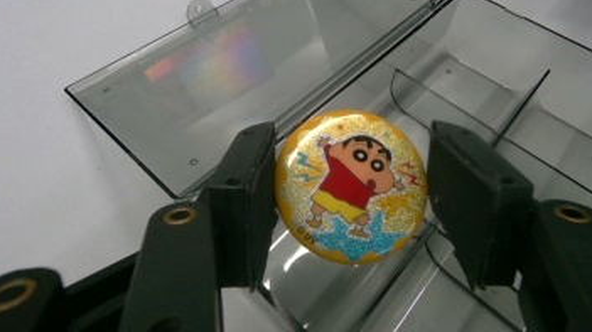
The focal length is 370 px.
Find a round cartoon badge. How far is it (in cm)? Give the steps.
Location: (351, 179)
Edge pixels: (350, 110), (350, 263)
Size in the image = 263 − 110 = 153 px
True size ≈ 3.8 cm
Depth = focal length × true size ÷ size in the image = 370 × 3.8 ÷ 153 = 9.2 cm
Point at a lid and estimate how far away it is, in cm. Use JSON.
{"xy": [263, 56], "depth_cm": 22.3}
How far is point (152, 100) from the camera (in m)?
0.199
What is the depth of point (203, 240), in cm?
6.0
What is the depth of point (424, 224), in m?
0.164
